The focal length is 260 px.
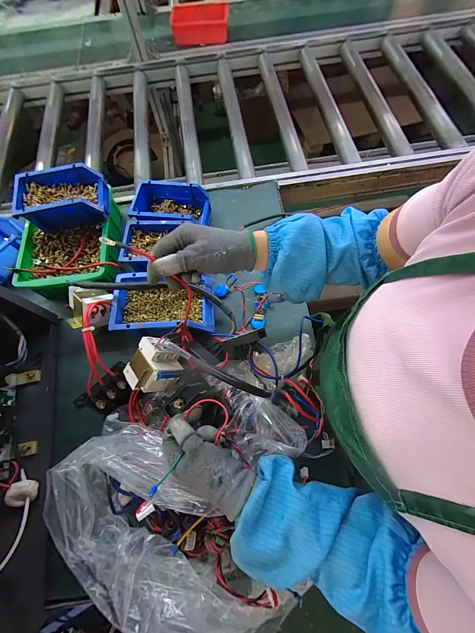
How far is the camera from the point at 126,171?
5.075 ft

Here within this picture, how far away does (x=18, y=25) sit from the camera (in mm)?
970

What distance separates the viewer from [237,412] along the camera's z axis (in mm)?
407

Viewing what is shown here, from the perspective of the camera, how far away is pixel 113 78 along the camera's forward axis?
34.81 inches

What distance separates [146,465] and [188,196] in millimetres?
548

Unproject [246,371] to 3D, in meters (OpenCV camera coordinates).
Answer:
(0.015, 0.099, 0.472)

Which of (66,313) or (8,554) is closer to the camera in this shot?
(8,554)

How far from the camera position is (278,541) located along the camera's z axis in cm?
28.0

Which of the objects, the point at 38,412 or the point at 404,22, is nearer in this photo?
the point at 38,412

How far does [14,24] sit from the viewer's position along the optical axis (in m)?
0.969

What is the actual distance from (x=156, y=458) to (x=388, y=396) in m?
0.312

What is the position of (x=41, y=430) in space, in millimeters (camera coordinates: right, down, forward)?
(-359, 208, 480)

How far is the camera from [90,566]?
34.7cm

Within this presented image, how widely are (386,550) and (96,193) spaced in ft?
2.347

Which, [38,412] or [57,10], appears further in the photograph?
[57,10]

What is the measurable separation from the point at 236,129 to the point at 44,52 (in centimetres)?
80.2

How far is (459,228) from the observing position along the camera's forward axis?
19.4 centimetres

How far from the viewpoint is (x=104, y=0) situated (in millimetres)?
1021

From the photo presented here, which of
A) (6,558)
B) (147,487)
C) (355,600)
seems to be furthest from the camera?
(6,558)

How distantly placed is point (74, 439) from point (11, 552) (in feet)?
0.551

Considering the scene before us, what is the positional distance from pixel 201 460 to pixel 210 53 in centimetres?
120.6

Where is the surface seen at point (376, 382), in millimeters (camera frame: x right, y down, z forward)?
(121, 57, 228)

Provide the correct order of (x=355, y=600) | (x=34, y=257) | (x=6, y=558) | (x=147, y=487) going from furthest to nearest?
(x=34, y=257) > (x=6, y=558) > (x=147, y=487) > (x=355, y=600)
